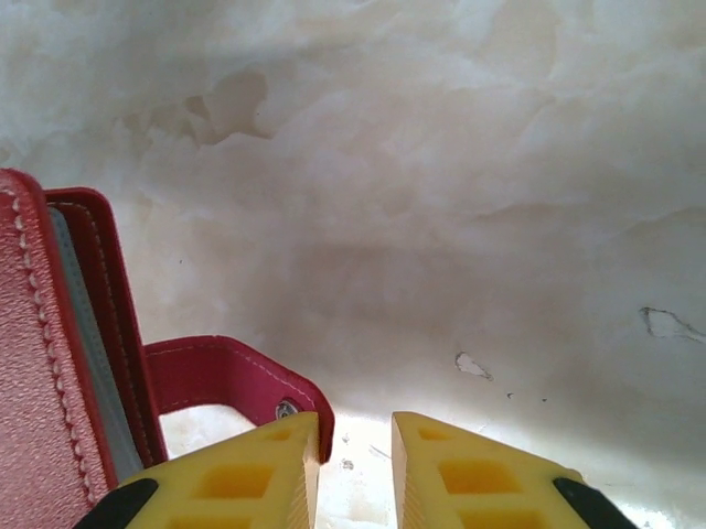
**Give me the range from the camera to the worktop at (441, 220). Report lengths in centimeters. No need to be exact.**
~13 centimeters

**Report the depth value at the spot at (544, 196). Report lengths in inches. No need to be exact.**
~5 inches

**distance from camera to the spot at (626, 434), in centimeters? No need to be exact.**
~11 centimeters

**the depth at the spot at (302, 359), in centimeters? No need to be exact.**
~16 centimeters

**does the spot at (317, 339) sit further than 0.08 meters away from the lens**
yes

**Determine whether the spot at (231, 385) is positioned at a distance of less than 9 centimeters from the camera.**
no

